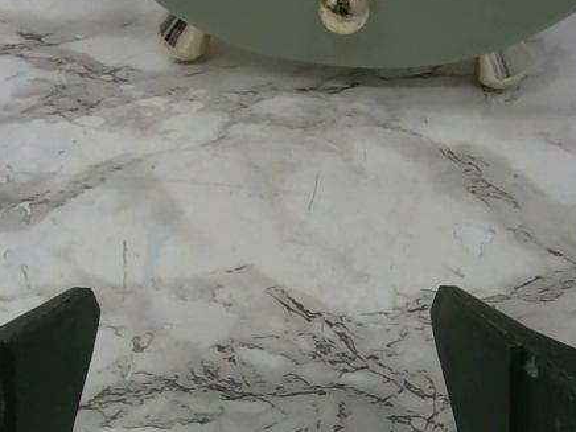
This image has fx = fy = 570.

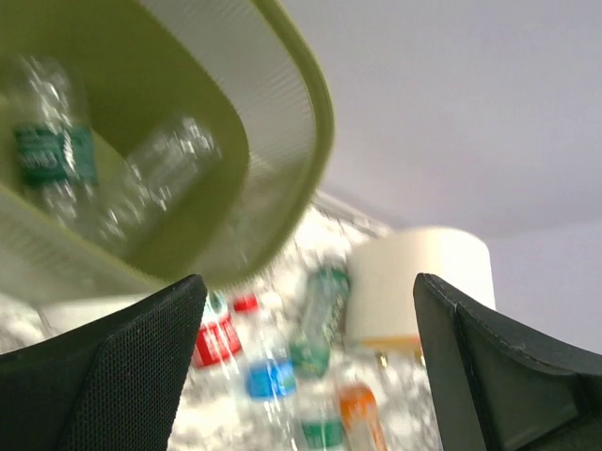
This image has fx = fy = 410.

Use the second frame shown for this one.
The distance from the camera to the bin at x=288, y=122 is 14.4 in.
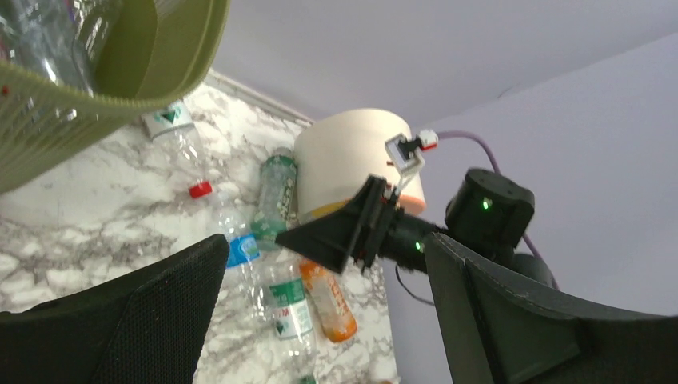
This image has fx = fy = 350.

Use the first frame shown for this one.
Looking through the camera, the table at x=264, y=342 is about 8.2 in away.
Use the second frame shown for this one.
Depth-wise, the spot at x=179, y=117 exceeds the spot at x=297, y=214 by 5.4 in.
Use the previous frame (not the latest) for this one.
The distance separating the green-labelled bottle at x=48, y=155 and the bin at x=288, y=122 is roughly 8.8 in.
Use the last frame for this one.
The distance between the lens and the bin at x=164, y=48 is 11.8 in.
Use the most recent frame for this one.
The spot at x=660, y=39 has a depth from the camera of 28.0 in.
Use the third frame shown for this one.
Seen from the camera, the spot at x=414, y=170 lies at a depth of 15.1 in.
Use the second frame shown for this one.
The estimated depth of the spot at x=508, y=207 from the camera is 31.1 in.
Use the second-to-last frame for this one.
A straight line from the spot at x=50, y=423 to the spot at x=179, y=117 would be 15.8 in long.
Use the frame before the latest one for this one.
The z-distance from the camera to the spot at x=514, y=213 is 32.2 in.
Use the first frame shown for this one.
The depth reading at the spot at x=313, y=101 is 10.9 in.
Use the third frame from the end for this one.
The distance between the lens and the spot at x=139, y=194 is 9.6 in.
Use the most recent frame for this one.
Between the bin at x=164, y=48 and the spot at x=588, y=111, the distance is 33.4 in.
